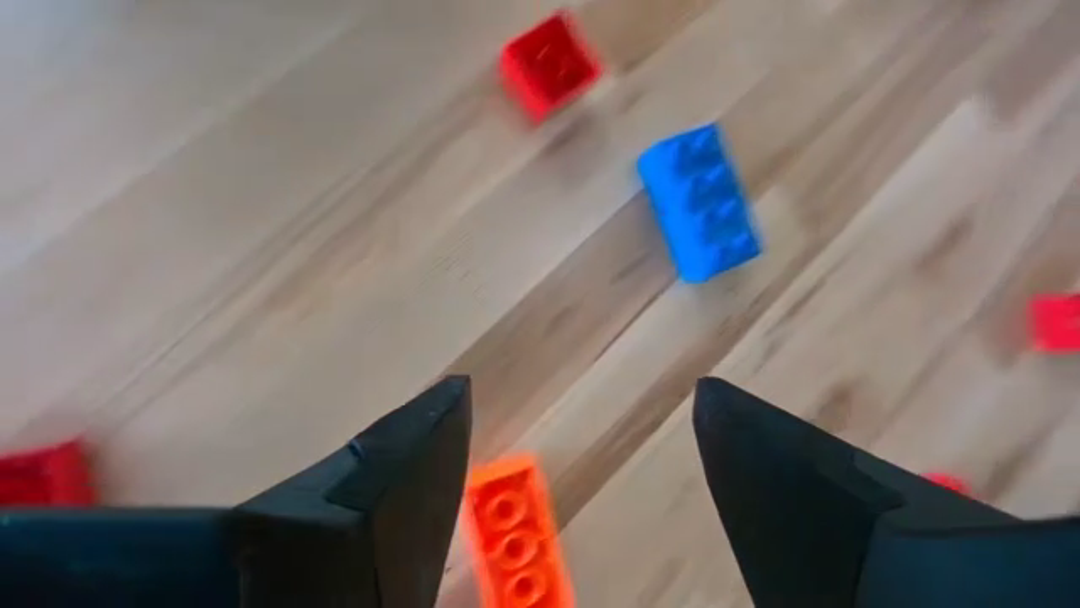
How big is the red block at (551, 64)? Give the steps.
Physical size ≈ 3.6 cm
Edge pixels: (510, 91), (582, 45)
Apparent size = √((582 − 510)² + (91 − 45)²) = 85 px
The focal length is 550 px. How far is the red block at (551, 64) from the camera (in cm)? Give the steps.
Distance = focal length × physical size / apparent size = 550 × 3.6 / 85 = 23.3 cm
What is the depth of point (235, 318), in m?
0.210
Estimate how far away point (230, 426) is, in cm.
20.7
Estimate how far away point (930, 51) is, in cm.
30.3
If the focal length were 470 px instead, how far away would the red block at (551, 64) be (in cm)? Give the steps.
Distance = focal length × physical size / apparent size = 470 × 3.6 / 85 = 19.9 cm
